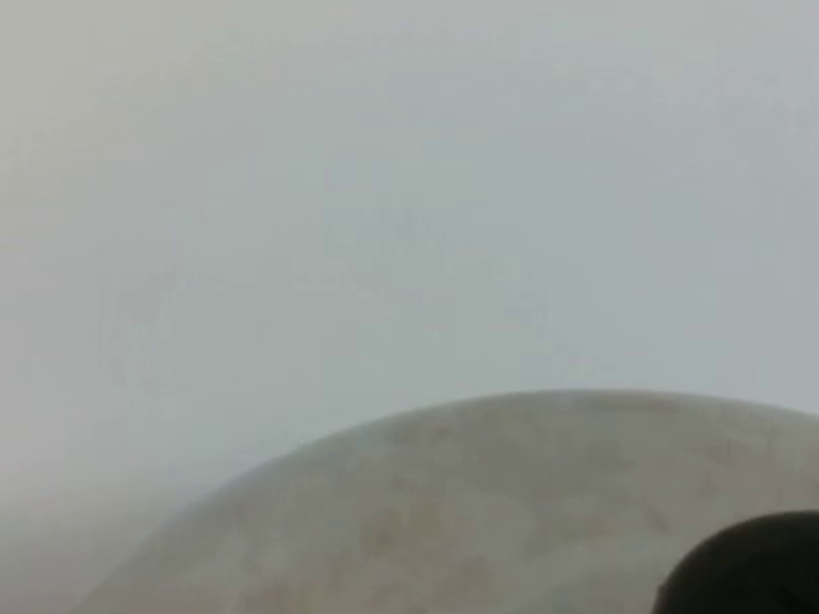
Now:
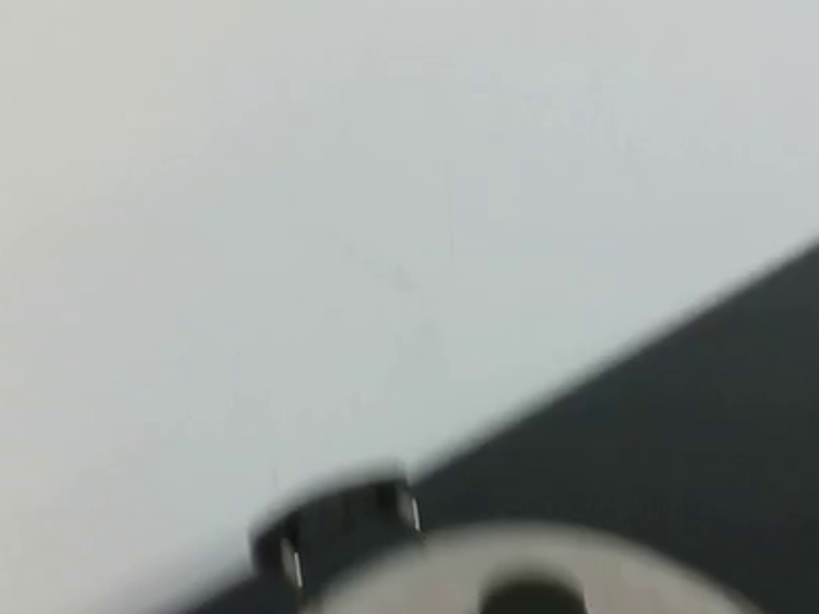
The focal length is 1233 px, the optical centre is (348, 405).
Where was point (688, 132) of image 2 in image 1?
out of view
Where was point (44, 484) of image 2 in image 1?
[229, 404]
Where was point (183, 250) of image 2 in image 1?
[515, 138]
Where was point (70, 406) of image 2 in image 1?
[298, 310]
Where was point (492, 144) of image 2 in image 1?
out of view
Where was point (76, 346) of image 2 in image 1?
[334, 230]
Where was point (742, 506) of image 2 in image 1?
out of view
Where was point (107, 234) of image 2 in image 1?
[429, 81]
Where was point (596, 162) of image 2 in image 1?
out of view
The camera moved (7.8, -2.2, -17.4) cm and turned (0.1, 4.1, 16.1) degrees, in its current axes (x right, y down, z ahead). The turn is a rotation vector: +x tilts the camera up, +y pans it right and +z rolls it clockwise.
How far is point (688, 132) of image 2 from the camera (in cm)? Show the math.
Same point in image 1: out of view, so can't triangulate
Depth by eye ≈ 76.2 cm
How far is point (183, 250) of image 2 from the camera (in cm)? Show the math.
Same point in image 1: (515, 138)
Lens distortion: small
With the camera's turn undone = (515, 138) rotated by (-0.1, -4.1, -16.1) degrees = (347, 118)
Parallax in x = 347 − 183 = 164 px
Pixels from centre = 347 − 348 = -1 px
Depth = (focal length × move right − pixels from centre × move ahead) ÷ parallax = (1233 × 7.8 − (-1) × (-17.4)) ÷ 164 = (9617.4 − 17.4) ÷ 164 = 9600 ÷ 164 = 58.5 cm
